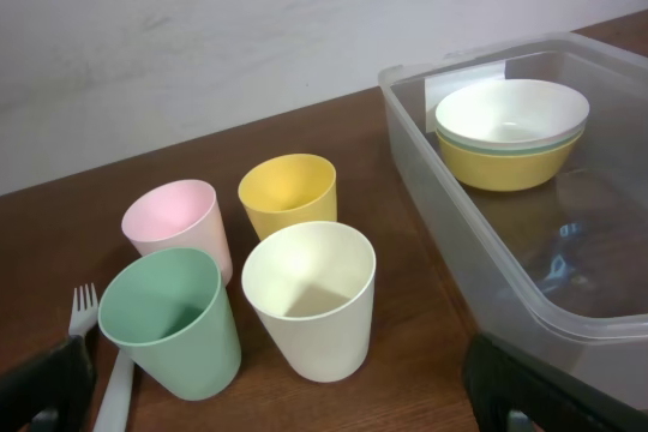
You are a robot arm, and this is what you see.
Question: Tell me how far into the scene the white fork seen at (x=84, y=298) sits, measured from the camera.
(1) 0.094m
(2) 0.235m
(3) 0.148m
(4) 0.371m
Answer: 4

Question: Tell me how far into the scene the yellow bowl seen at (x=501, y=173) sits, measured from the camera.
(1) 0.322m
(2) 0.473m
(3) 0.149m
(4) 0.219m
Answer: 1

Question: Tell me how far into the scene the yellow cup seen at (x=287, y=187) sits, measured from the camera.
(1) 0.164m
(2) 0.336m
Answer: 2

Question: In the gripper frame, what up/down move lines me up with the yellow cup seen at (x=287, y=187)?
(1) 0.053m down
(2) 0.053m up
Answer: 1

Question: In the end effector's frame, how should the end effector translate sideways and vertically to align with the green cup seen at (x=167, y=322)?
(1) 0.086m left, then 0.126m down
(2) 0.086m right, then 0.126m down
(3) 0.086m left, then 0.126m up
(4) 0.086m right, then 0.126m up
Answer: 1

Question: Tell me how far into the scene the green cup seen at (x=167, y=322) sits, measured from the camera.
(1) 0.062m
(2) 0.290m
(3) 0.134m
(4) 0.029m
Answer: 2

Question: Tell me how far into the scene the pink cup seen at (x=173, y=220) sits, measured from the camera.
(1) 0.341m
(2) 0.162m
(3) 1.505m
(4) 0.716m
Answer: 1

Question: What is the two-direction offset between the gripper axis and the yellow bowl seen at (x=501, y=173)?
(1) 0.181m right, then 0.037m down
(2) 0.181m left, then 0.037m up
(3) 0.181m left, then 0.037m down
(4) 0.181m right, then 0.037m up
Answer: 1

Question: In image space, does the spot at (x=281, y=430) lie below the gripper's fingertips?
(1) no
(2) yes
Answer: 2

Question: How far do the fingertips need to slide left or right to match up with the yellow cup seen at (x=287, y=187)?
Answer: 0.004m right

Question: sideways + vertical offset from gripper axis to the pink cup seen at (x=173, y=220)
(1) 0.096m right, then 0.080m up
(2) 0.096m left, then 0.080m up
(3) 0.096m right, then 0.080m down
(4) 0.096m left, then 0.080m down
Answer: 4

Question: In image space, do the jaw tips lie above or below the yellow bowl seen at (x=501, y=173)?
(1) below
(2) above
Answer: 1

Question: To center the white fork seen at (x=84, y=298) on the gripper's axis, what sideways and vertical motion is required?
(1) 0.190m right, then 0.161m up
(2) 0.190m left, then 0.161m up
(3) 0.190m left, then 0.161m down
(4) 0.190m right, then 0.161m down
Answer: 3

